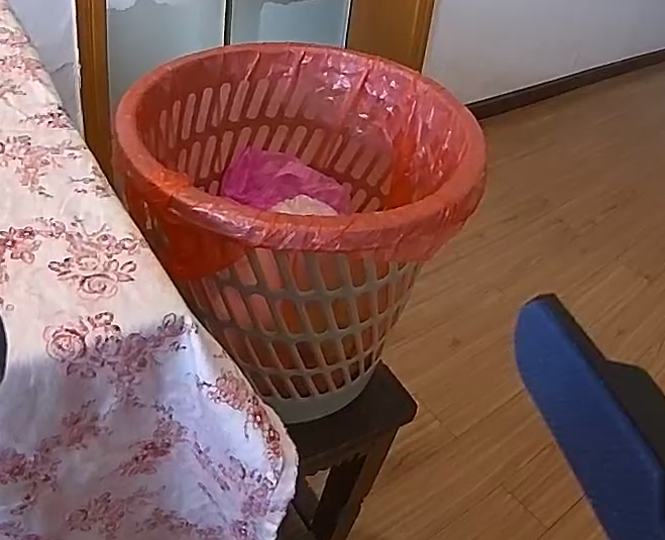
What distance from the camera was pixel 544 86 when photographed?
93.19 inches

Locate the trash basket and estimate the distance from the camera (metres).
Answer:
(298, 218), 0.362 metres

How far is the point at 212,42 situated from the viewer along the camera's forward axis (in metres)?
1.667

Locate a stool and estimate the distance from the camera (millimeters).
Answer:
(348, 450), 607 millimeters

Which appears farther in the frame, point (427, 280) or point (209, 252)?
point (427, 280)

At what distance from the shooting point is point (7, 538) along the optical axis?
12.40 inches

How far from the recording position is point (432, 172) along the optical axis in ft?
1.730

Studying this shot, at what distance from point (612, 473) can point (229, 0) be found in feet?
5.756

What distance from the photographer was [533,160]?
2.020m

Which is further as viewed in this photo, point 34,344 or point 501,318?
point 501,318

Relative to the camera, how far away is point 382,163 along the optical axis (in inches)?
23.19

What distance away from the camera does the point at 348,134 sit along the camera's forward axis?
1.962ft

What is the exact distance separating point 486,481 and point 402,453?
0.555 ft

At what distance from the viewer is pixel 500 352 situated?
134.0cm

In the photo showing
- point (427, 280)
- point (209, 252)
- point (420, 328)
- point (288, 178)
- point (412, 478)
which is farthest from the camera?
point (427, 280)

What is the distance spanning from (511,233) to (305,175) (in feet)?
3.968

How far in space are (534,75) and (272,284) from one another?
2186mm

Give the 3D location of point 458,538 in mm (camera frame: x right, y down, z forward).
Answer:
(224, 474, 997)

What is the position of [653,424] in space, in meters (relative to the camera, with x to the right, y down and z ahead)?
(0.046, 0.024, 0.080)
